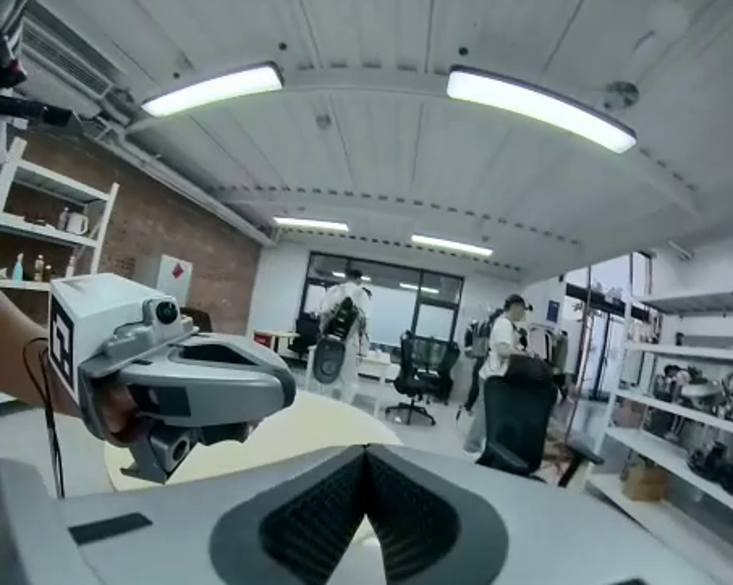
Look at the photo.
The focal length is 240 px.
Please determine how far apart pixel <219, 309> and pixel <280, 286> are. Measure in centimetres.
145.5 centimetres.
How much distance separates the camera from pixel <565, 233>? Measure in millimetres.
3012 millimetres.
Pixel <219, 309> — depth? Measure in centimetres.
440.5 centimetres.
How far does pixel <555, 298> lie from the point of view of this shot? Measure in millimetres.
4932 millimetres.
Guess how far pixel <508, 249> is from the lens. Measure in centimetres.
417.7 centimetres.
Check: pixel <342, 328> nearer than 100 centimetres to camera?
No.
